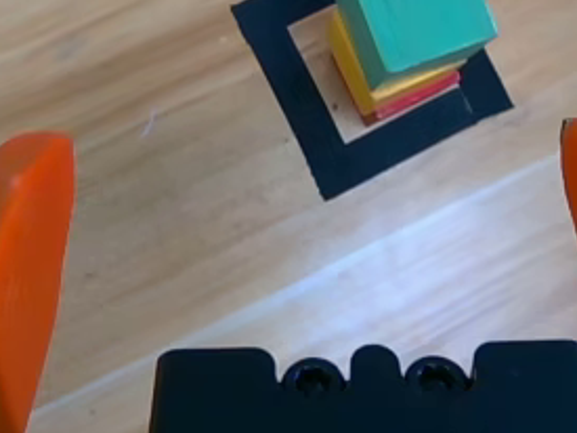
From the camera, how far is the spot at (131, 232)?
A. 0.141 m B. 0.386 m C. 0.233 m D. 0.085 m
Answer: B.
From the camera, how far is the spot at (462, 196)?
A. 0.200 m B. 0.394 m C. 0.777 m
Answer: B.
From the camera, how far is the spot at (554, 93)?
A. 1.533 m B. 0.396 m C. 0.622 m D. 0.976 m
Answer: B.
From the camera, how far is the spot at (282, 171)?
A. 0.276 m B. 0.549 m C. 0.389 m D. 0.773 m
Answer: C.
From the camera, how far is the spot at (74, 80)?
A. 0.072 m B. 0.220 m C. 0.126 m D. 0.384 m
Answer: D.
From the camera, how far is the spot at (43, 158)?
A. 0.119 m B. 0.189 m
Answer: A.
